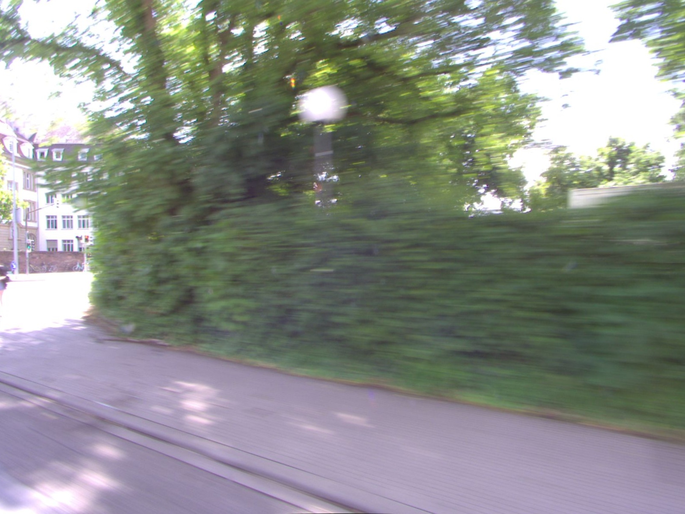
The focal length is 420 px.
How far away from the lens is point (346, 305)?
5217 mm

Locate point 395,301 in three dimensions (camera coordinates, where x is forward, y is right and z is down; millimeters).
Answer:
(4841, 606, 496)

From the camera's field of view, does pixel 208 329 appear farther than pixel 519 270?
Yes

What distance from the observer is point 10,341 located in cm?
788

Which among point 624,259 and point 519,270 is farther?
point 519,270

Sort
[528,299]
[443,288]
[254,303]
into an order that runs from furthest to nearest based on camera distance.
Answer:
[254,303], [443,288], [528,299]

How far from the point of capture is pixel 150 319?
771cm

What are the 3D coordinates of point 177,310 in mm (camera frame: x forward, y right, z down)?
(7452, -2945, 924)

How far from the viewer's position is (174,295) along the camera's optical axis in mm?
7058

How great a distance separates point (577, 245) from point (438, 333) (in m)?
1.66

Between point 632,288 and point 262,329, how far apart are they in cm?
448

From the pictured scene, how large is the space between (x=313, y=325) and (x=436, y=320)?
5.20ft

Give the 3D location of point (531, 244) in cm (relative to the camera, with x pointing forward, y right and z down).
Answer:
(419, 187, -11)

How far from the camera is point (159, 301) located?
7423 mm

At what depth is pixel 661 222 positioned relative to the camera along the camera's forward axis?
11.9ft

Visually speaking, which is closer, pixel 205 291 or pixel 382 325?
pixel 382 325

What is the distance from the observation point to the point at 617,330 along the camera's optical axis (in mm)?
3713

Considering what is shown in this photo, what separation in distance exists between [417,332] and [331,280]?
1226mm

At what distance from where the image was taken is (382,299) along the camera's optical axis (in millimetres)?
5006

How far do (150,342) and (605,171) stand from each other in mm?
43530

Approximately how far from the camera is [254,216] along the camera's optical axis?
21.9 feet

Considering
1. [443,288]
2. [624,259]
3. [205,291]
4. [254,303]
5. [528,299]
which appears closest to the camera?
[624,259]

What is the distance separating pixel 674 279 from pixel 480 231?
5.56 ft
